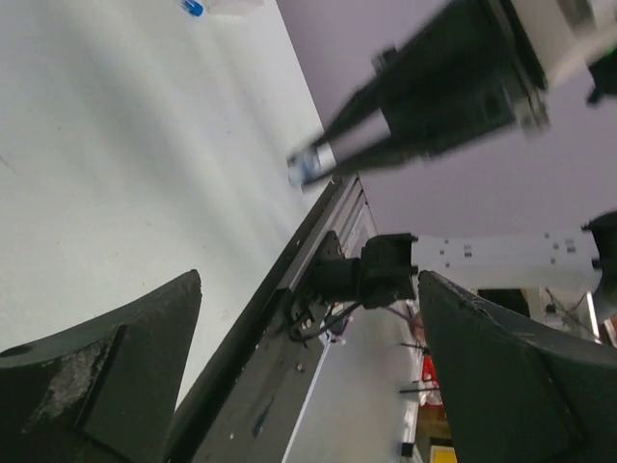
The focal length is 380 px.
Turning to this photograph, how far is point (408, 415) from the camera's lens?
854 millimetres

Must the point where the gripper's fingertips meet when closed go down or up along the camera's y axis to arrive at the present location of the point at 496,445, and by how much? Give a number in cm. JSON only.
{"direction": "down", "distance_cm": 3.0}

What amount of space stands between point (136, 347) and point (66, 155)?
0.224 metres

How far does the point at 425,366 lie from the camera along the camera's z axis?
100.9cm

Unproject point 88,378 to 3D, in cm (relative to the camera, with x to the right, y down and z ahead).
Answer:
(-4.5, 2.9, 7.5)

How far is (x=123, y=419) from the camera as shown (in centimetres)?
8.8

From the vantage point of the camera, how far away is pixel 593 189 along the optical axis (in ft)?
2.150

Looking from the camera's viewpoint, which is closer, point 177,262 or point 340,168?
point 340,168

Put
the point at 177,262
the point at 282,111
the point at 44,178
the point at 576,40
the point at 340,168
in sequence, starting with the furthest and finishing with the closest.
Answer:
the point at 282,111 → the point at 177,262 → the point at 44,178 → the point at 340,168 → the point at 576,40

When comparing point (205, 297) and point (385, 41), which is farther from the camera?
point (385, 41)

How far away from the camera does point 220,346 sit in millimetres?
369

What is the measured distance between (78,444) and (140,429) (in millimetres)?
25

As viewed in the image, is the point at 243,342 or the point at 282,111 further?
the point at 282,111

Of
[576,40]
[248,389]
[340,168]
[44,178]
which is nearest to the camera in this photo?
[576,40]

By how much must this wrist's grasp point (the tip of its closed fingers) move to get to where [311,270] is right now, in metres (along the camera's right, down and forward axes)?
(0.002, 0.033, 0.388)

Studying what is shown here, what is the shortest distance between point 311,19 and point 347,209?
0.338m

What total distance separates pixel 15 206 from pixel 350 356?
20.18 inches

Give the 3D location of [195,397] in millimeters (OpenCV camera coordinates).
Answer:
(-104, 145, 332)

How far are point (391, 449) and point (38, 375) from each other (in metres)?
0.797

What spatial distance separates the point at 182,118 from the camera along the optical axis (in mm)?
367

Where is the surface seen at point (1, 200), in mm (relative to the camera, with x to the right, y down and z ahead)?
(-185, -20, 222)

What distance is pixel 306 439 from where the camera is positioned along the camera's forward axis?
46.6 cm

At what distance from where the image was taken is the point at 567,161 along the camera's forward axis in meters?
0.646

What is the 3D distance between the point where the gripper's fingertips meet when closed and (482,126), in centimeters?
11.8

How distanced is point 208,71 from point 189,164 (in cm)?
12.1

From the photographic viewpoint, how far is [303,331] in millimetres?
491

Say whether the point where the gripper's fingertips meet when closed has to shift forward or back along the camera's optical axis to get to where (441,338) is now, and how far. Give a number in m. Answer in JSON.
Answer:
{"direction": "back", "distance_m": 0.030}
